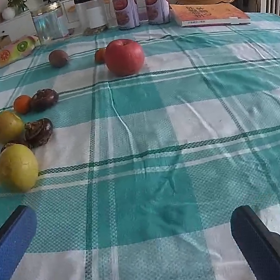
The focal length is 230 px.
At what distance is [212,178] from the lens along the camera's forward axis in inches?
8.40

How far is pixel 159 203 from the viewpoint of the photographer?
20.2 cm

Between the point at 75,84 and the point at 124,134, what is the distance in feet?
0.57

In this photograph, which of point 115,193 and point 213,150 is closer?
point 115,193

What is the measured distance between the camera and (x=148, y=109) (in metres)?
0.31

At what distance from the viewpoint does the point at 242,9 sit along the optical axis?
81.49 inches

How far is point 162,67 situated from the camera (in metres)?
0.39

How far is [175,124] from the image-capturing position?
10.90 inches

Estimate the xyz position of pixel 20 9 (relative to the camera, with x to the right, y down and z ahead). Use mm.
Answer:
(-1552, -1713, 2365)

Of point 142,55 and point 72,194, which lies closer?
point 72,194

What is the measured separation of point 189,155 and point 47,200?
6.08 inches

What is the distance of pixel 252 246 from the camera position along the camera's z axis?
0.08 meters

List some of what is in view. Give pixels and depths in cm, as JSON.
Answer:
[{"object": "red apple", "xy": [124, 57], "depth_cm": 35.3}, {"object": "table", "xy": [204, 115], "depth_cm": 28.3}]

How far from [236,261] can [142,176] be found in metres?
0.12

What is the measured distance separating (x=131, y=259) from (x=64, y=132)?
191 millimetres

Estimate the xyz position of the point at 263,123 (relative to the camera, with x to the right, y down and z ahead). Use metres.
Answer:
(0.154, -0.020, 0.258)

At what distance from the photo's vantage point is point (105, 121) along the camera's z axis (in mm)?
300

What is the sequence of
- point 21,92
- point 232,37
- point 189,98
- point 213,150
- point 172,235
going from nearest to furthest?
point 172,235, point 213,150, point 189,98, point 21,92, point 232,37
